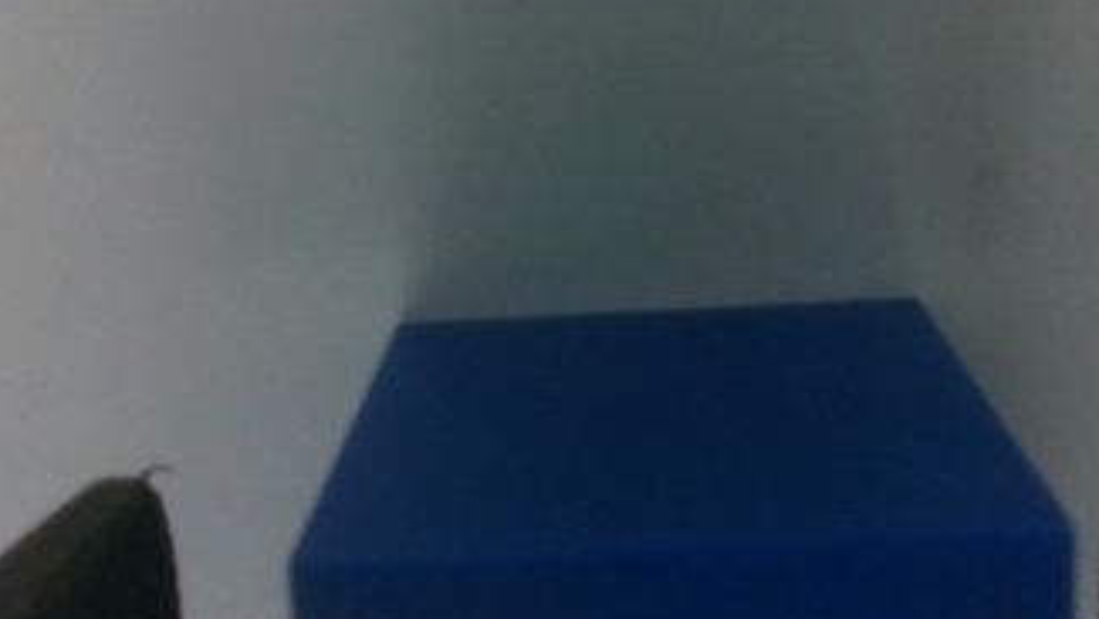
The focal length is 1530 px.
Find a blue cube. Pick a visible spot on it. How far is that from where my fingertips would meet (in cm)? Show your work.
Where the fingertips would meet: at (638, 589), depth: about 11.9 cm
Blue cube: at (681, 556), depth: about 10.6 cm
Ahead = object depth - fingertip depth = 10.6 - 11.9 = -1.3 cm
Right of the fingertips: about 0.3 cm
Down from the fingertips: about -0.6 cm
Straight-line distance = sqrt(ahead^2 + right^2 + down^2) = sqrt((-1.3)^2 + 0.3^2 + (-0.6)^2) = 1.5 cm
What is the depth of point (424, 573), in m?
0.11
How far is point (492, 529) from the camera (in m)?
0.11
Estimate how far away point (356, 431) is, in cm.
12.9
